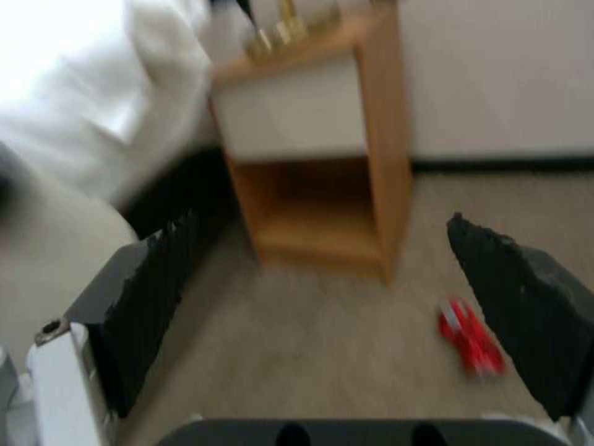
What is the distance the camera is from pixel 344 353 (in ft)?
2.113

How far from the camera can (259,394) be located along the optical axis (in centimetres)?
63.6

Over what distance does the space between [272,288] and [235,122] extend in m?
0.342

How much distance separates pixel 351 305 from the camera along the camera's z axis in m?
0.718

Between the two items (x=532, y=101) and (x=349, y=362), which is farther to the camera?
(x=532, y=101)

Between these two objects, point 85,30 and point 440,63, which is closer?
point 85,30

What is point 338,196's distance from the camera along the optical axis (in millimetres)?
896

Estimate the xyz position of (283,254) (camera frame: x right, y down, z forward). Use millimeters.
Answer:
(-42, 67, 862)

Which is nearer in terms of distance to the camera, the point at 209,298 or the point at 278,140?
the point at 278,140

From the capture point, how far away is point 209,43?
0.834 metres

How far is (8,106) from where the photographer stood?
464mm

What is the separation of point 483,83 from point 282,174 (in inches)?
23.18

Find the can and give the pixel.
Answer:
(471, 337)

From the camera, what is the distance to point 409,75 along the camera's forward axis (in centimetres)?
85.2

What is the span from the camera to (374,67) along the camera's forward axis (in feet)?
1.861

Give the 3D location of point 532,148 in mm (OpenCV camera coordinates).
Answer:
(625, -149, 798)

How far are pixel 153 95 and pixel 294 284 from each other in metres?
0.472

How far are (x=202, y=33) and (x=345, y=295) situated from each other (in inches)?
24.86
